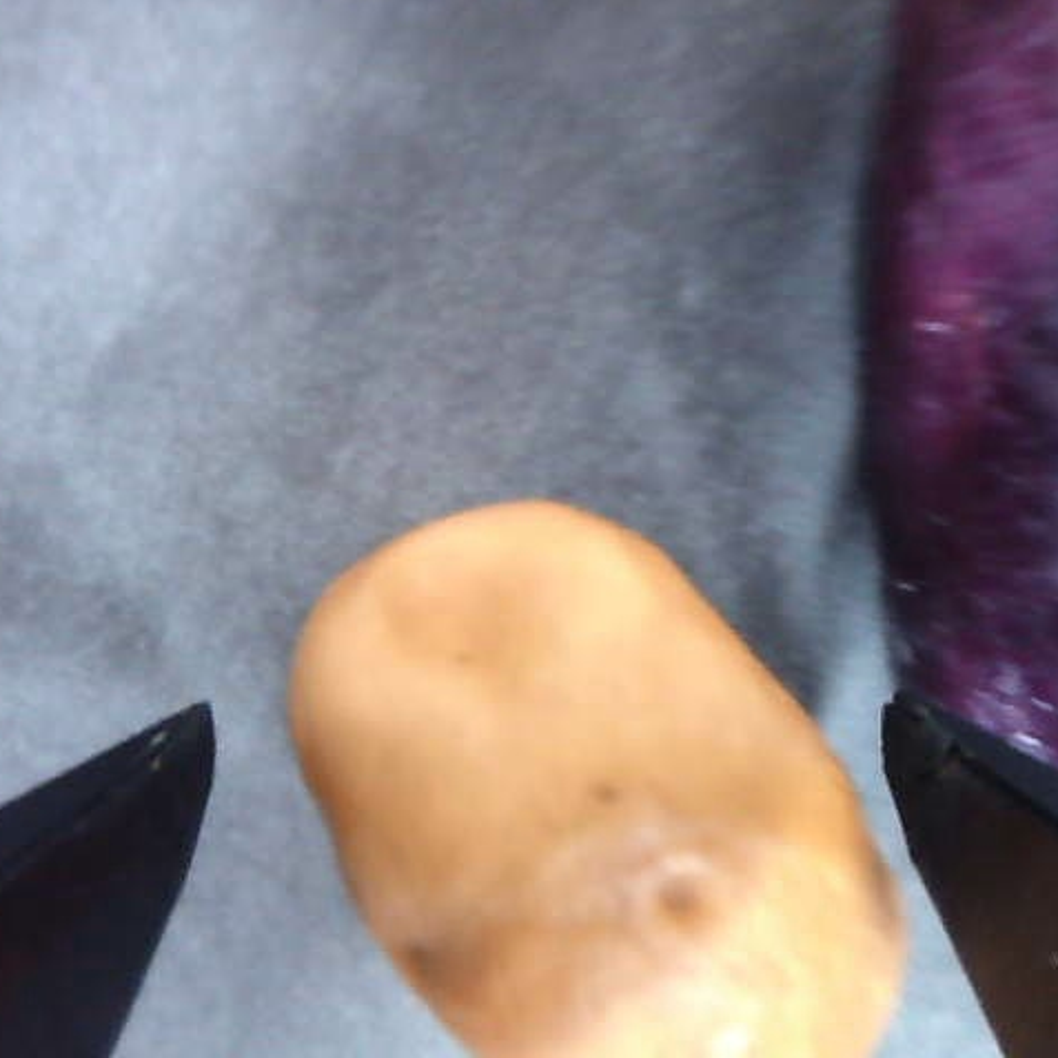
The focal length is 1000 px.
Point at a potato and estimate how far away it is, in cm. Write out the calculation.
Location: (606, 848)
Edge pixels: (362, 912), (810, 719)
Span in pixels = sqrt((810 - 362)^2 + (912 - 719)^2) = 488 px
Actual span: about 5.6 cm
Distance = focal length * actual span / span in pixels = 1000 * 5.6 / 488 = 11.5 cm
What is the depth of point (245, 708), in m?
0.148
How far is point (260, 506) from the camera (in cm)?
14.3
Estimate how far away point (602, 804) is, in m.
0.107
